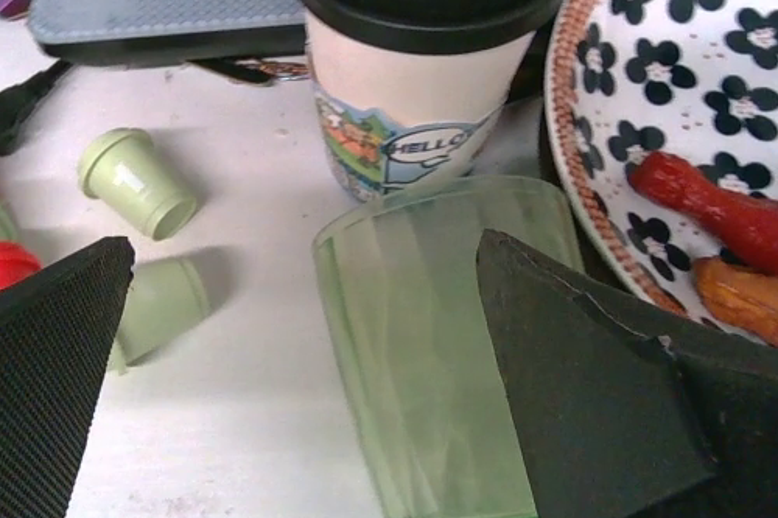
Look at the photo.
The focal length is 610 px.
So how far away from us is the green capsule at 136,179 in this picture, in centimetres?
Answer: 24.0
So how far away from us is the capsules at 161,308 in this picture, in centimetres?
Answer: 21.2
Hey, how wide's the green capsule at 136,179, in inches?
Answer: 1.1
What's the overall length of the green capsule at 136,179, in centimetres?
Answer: 4.8
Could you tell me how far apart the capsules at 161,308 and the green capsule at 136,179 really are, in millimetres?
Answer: 56
